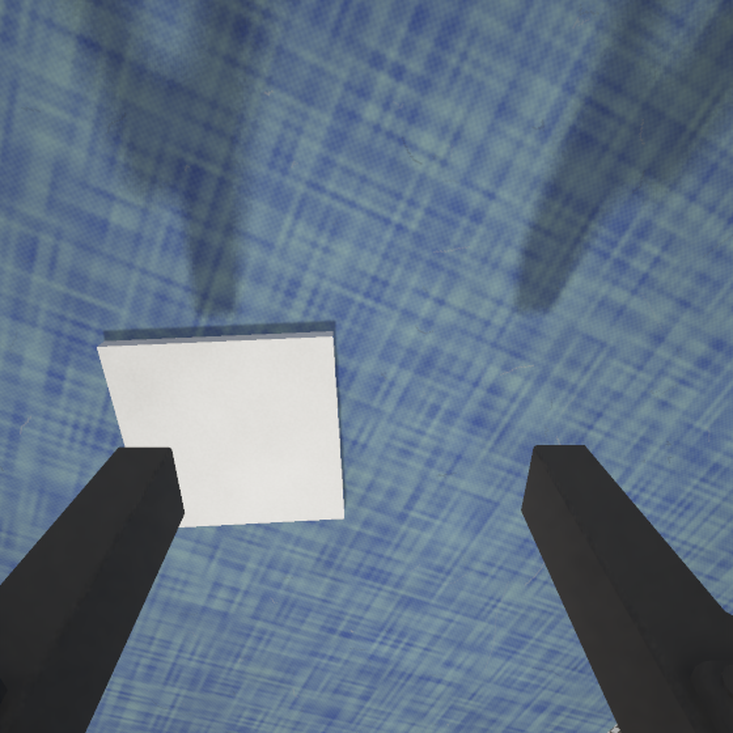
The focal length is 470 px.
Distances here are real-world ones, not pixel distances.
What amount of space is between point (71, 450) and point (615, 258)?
0.154m

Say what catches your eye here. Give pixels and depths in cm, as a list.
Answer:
- tile (236, 422): 12.7 cm

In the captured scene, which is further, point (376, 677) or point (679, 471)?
point (376, 677)

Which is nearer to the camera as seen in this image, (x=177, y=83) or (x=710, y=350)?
(x=177, y=83)

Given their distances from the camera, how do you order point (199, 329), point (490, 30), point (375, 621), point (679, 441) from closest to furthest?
point (490, 30), point (199, 329), point (679, 441), point (375, 621)

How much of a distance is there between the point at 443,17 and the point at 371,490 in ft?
0.389

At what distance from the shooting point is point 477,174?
0.108 m

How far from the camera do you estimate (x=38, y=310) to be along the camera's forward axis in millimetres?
116

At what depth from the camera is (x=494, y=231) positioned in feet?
0.371

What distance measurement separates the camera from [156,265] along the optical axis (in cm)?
11.3

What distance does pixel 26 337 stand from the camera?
0.119 meters

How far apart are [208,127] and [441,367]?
0.079 meters

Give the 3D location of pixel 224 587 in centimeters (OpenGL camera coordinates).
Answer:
(-4.7, -7.3, -15.7)

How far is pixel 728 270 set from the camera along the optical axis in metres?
0.119

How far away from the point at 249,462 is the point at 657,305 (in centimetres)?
11.7

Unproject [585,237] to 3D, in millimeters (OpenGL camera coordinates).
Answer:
(53, 31, -115)

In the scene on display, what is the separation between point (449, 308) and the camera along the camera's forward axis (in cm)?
12.0

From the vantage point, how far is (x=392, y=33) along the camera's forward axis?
0.316ft
